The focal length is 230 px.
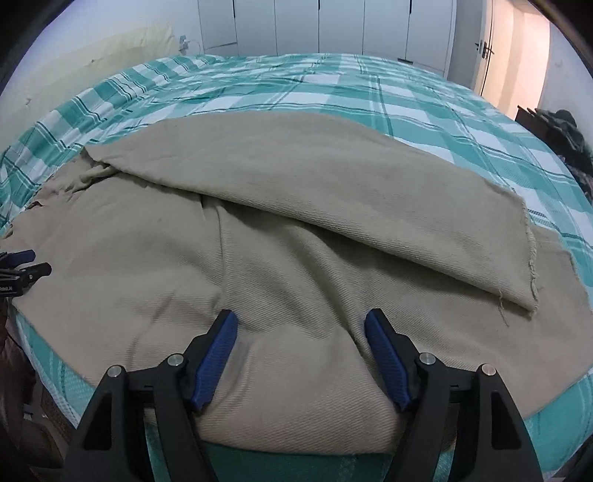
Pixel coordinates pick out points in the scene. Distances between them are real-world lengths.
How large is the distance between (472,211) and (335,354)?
15.0 cm

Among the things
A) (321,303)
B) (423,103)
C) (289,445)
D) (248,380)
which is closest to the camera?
(289,445)

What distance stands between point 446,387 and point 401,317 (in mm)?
52

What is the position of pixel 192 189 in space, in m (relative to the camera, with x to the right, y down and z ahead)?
(-0.086, -0.052, 0.163)

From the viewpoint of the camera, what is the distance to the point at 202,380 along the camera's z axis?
6.7 centimetres

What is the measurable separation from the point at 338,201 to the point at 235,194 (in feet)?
0.228

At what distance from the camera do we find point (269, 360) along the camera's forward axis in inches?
3.68

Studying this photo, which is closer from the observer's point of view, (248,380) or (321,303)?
(248,380)

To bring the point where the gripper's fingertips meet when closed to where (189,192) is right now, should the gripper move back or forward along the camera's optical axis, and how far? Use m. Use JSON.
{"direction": "forward", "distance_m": 0.039}

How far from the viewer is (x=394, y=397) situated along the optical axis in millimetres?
67

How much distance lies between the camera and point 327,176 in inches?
6.07

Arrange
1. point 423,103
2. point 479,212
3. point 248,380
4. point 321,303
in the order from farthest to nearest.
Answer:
point 423,103, point 479,212, point 321,303, point 248,380

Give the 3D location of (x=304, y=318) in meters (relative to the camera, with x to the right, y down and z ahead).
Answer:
(0.002, 0.031, 0.109)

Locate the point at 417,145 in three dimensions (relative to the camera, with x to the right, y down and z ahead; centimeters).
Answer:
(13.9, -12.9, 22.3)

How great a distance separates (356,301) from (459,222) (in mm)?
99

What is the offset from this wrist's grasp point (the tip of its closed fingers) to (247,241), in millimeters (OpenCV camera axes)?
(-32, -44, 4)

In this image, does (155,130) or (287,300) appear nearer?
(287,300)

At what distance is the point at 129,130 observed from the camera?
1.160 ft

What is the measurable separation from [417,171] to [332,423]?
0.181 meters

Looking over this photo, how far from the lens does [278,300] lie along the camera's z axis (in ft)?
0.374

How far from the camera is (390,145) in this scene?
0.193 metres

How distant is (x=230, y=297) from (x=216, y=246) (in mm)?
36

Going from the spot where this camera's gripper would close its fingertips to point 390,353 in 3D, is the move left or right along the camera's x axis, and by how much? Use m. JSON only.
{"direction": "right", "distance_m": 0.035}

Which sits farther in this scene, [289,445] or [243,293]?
[243,293]

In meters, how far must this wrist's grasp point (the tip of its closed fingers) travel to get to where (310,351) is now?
0.033

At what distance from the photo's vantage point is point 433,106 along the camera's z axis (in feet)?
1.118

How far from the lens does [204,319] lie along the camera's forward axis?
0.109 m
